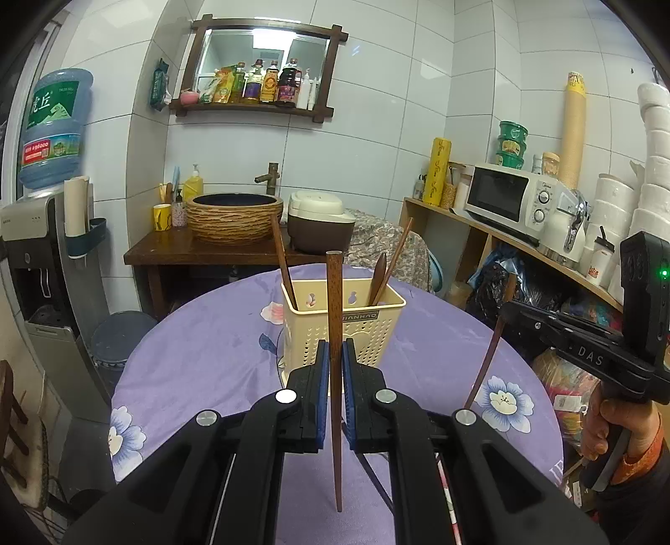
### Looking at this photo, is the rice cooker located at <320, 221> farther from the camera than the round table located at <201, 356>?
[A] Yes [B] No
[A]

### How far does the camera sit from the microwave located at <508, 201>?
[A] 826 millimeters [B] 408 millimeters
[A]

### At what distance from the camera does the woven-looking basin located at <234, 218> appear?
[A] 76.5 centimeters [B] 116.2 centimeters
[A]

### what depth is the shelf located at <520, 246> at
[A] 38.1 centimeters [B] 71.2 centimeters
[B]

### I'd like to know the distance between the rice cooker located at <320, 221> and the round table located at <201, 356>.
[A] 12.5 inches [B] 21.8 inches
[B]

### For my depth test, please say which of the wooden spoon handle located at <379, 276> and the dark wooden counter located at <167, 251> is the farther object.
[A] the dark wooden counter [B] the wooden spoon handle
[A]

